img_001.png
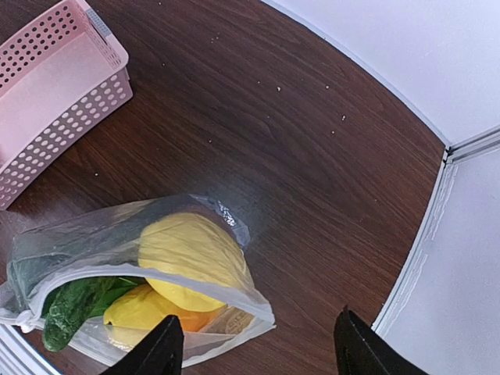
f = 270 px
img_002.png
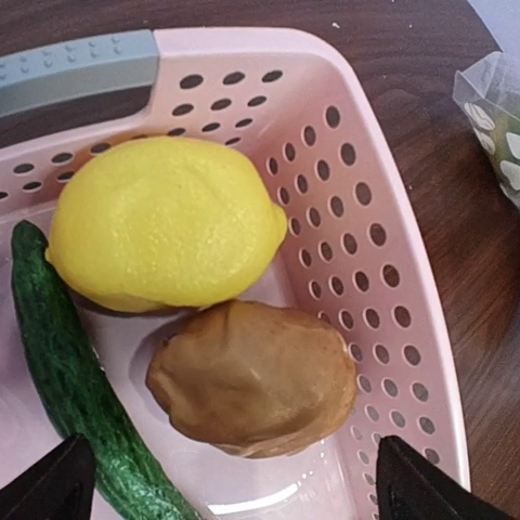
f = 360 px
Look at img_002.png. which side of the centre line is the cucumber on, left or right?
left

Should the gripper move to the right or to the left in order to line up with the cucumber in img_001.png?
left

